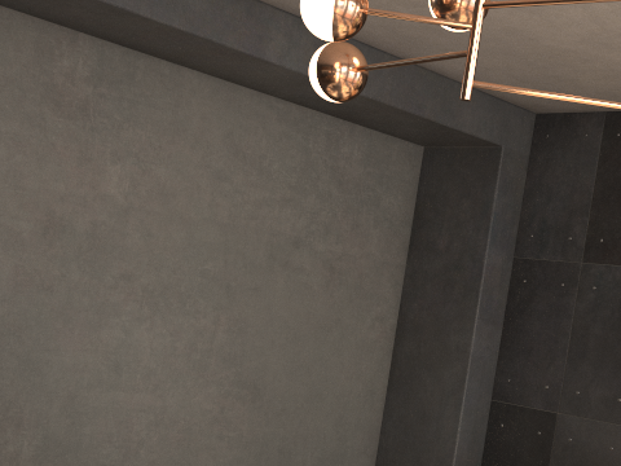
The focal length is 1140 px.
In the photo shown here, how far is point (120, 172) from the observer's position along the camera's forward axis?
6758 mm

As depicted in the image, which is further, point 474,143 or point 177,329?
point 474,143

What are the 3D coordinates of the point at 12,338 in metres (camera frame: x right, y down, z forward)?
(-1.62, 0.58, 6.34)

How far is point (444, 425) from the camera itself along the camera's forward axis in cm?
781

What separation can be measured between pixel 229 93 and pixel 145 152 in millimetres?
715

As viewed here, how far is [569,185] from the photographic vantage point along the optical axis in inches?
305

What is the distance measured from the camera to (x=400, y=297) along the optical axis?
832cm

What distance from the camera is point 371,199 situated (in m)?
8.09

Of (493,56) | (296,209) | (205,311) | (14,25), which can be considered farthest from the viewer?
(296,209)

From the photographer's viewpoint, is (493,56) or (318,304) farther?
(318,304)

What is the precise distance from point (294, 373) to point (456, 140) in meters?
1.95

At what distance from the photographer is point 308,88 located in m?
7.03

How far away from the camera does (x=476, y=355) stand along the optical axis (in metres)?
7.79

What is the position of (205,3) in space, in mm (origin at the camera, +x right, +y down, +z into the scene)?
(-540, -1182, 6193)

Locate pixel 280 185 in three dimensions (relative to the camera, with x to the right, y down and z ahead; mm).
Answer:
(-192, -299, 7535)

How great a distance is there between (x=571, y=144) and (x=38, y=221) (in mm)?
3576

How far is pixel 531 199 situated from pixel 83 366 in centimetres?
329

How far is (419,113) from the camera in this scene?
23.9ft

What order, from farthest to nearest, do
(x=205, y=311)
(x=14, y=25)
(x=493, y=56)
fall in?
(x=205, y=311) → (x=493, y=56) → (x=14, y=25)

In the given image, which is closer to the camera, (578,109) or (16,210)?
(16,210)

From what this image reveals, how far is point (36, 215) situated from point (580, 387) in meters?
3.58

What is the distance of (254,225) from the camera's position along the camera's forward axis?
7.41 metres

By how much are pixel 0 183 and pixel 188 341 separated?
1.52 m
